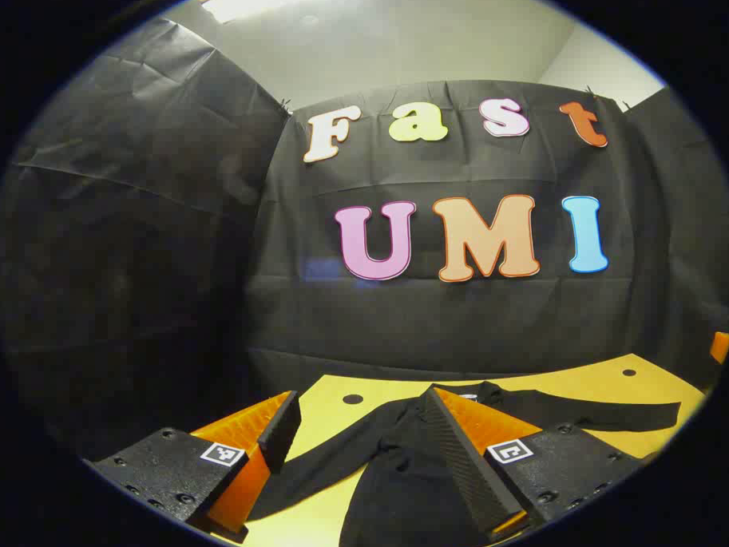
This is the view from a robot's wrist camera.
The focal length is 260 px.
The distance from the camera to the point at column 156, row 249 is 475 millimetres.
The point at column 573, row 294 and the garment at column 411, row 461 differ in depth, and the closer of them is the garment at column 411, row 461.
From where the picture was taken, the point at column 475, row 335 is about 707 millimetres away.
Relative to the camera, the point at column 300, row 144 sits at a depth of 970 millimetres.
Along the camera's viewing axis, the point at column 308, row 431 is 407 millimetres out.
In this image, the depth of the point at column 183, row 250 is roughly 578 millimetres.
